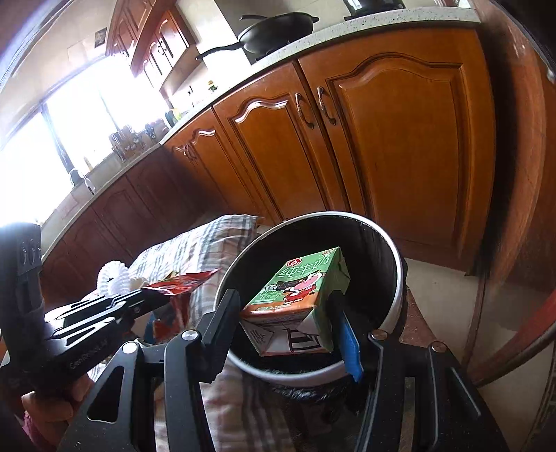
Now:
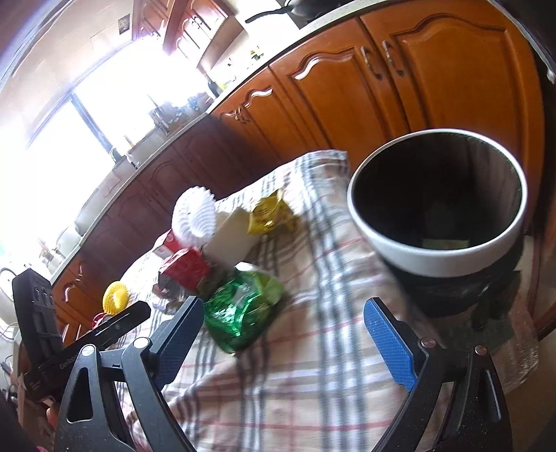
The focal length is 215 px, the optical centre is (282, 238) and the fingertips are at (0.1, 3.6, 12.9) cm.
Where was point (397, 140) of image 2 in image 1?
[289, 221]
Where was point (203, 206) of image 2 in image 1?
[119, 279]
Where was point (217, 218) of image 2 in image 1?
[131, 286]
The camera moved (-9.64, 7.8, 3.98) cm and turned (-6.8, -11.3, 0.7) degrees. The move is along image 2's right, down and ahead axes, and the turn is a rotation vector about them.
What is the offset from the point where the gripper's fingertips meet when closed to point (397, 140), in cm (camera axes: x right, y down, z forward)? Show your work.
Match in image 1: (289, 221)
Lens distortion: too large to triangulate
Depth ≈ 23.5 cm
Right of the camera ≈ 15.2 cm
Down from the camera ≈ -13.0 cm
Offset = (right, down, depth) − fingertips = (15.2, -13.0, 23.5) − (0.1, 3.6, 12.9) = (15.1, -16.6, 10.6) cm
Between the fingers? no
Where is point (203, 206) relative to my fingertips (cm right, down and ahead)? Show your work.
Match in image 1: (119, 279)
Lens distortion: too large to triangulate
Depth ≈ 27.2 cm
Right of the camera ≈ -10.7 cm
Down from the camera ≈ -4.3 cm
Offset = (right, down, depth) − fingertips = (-10.7, -4.3, 27.2) − (0.1, 3.6, 12.9) = (-10.8, -7.9, 14.3) cm
Between the fingers? no
